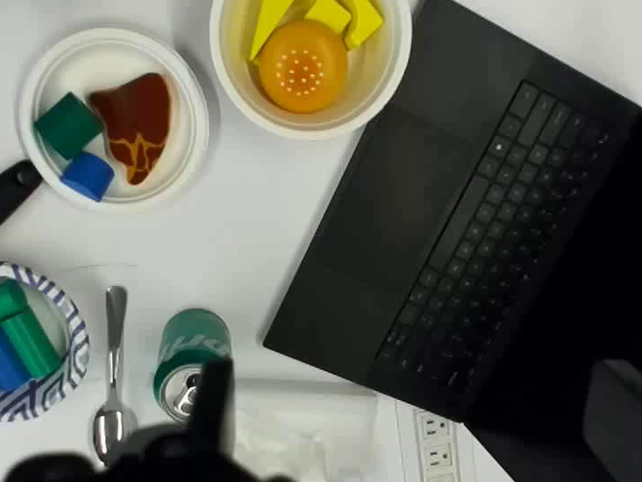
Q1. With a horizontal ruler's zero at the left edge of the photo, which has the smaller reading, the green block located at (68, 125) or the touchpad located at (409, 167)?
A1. the green block

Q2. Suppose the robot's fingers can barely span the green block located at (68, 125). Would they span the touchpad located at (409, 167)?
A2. no

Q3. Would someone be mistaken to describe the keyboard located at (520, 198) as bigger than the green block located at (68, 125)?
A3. no

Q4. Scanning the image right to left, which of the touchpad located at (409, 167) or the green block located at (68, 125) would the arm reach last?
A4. the green block

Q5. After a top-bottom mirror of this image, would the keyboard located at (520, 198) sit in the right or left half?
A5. right

